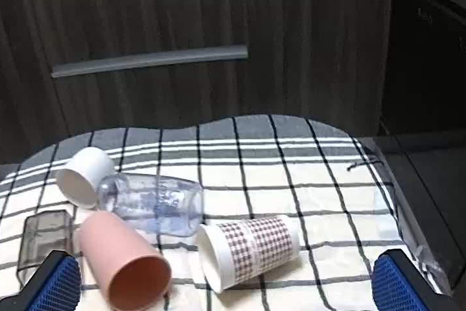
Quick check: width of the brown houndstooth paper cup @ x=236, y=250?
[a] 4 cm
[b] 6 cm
[b]
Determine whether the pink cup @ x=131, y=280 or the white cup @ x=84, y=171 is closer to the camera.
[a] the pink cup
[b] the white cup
[a]
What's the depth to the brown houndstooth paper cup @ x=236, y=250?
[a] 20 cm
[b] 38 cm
[b]
